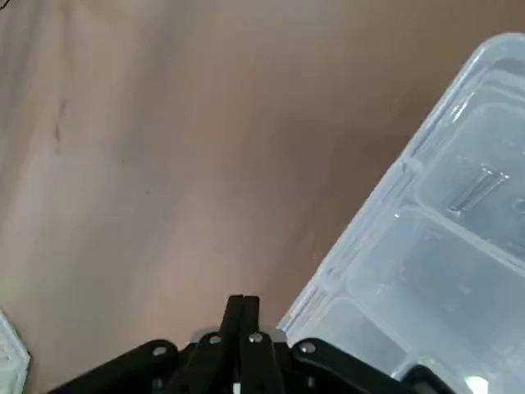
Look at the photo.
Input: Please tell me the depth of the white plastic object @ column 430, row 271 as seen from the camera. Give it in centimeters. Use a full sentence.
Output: The camera is separated from the white plastic object @ column 430, row 271 by 21.6 cm.
